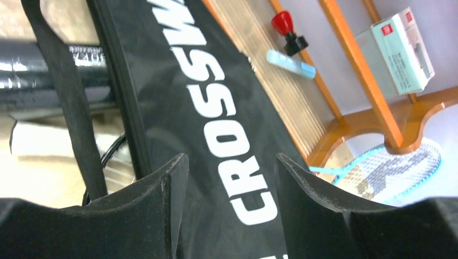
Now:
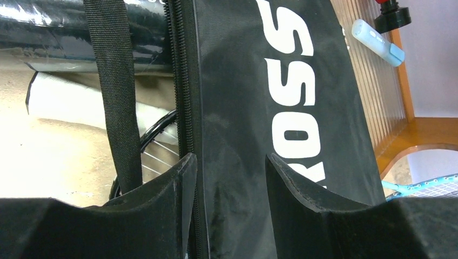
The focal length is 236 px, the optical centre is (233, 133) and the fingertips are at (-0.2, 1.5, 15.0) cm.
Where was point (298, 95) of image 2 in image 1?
[220, 108]
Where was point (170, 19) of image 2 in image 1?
[110, 70]
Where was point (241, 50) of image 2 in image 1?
[166, 83]
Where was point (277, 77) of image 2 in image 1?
[199, 97]
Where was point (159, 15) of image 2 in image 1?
[102, 69]
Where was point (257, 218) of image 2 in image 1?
[206, 216]
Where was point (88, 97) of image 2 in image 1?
[58, 135]
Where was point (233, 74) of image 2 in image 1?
[163, 100]
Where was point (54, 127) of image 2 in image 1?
[33, 163]
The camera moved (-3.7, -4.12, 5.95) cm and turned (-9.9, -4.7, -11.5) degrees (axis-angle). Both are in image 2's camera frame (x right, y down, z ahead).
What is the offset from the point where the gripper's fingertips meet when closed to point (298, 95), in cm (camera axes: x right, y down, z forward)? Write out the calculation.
Match in image 1: (220, 108)
Lens distortion: small
With the camera's turn undone = (220, 108) rotated by (9.9, 4.7, 11.5) degrees = (249, 66)
Shift in x = 249 - 298 = -49 px
Pixels from centre = 249 - 233 = 16 px
Depth = (focal length * move right - pixels from centre * move ahead) / shift = (236 * (-3.7) - 16 * 5.95) / (-49) = (-873.2 - 95.2) / (-49) = -968.4 / (-49) = 19.8 cm
Right of the camera = (x - centre x) * depth / focal length = (298 - 233) * 19.8 / 236 = 5.5 cm
Down from the camera = (y - centre y) * depth / focal length = (95 - 133) * 19.8 / 236 = -3.2 cm
From the fingertips = (right, down, depth) - fingertips = (5.5, -3.2, 19.8) - (-0.2, 1.5, 15.0) = (5.7, -4.7, 4.8) cm
If I closed now, would that point be between the fingertips? no
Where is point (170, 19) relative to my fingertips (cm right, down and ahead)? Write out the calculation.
Match in image 1: (110, 70)
Lens distortion: small
With the camera's turn undone = (110, 70) rotated by (9.9, 4.7, 11.5) degrees = (145, 4)
Shift in x = 145 - 170 = -25 px
Pixels from centre = 145 - 233 = -88 px
Depth = (focal length * move right - pixels from centre * move ahead) / shift = (236 * (-3.7) - (-88) * 5.95) / (-25) = (-873.2 - (-523.6)) / (-25) = -349.6 / (-25) = 14.0 cm
Right of the camera = (x - centre x) * depth / focal length = (170 - 233) * 14.0 / 236 = -3.7 cm
Down from the camera = (y - centre y) * depth / focal length = (19 - 133) * 14.0 / 236 = -6.8 cm
From the fingertips = (right, down, depth) - fingertips = (-3.7, -6.8, 14.0) - (-0.2, 1.5, 15.0) = (-3.5, -8.3, -1.0) cm
If I closed now, would that point be between the fingertips? no
